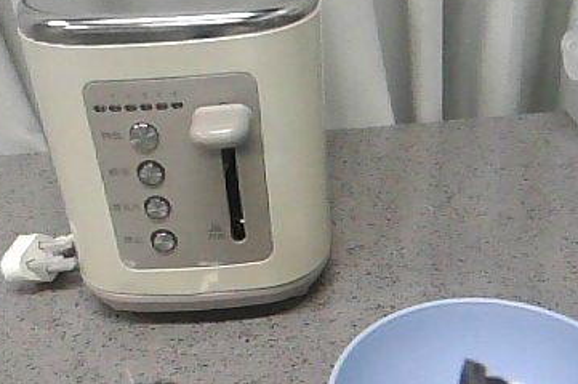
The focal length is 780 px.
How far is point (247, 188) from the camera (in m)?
0.41
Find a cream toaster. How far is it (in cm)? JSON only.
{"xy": [172, 31], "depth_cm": 36.0}
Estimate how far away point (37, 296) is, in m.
0.49
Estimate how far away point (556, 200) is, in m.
0.55
